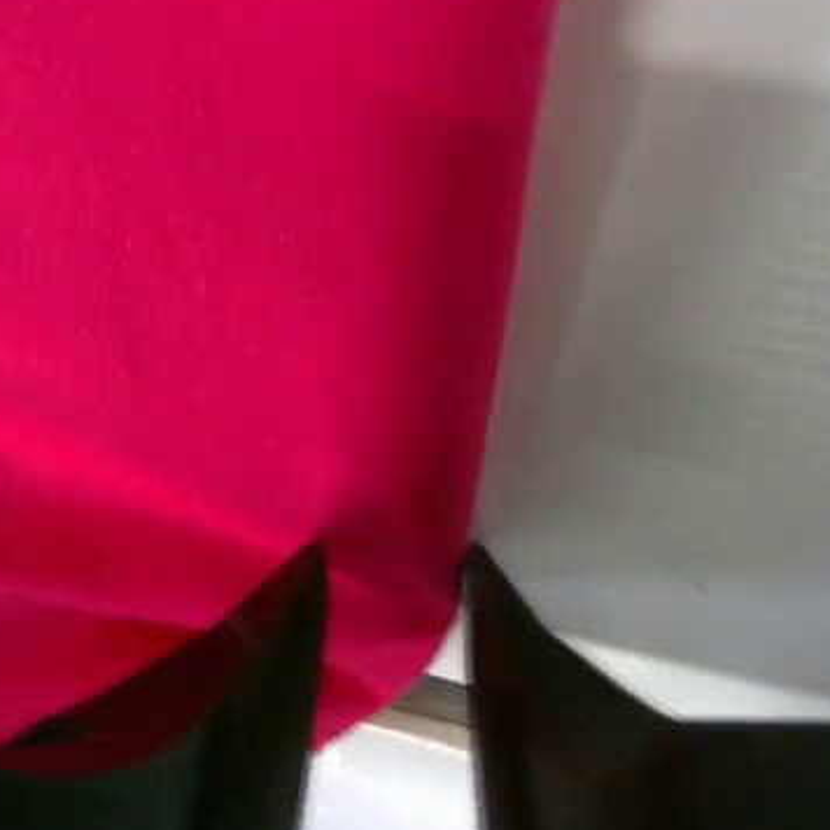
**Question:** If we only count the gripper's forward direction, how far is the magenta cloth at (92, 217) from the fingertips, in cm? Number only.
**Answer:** 0.7

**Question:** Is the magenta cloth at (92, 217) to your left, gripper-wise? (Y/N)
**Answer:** Y

